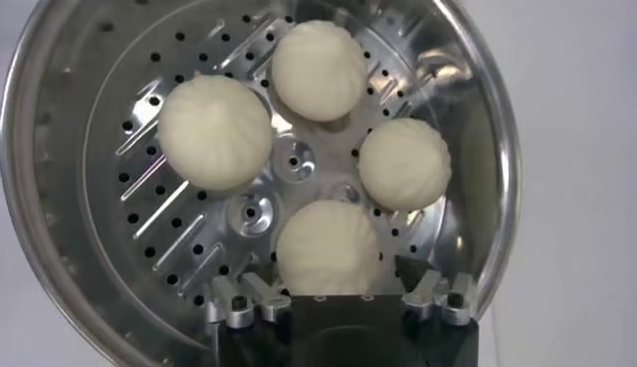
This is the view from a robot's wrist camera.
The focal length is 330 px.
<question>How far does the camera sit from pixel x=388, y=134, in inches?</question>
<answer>9.9</answer>
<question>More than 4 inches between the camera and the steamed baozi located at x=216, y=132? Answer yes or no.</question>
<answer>Yes.</answer>
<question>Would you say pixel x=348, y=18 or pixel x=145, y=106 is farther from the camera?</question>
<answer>pixel x=348, y=18</answer>
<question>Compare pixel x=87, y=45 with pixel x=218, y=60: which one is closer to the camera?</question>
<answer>pixel x=87, y=45</answer>
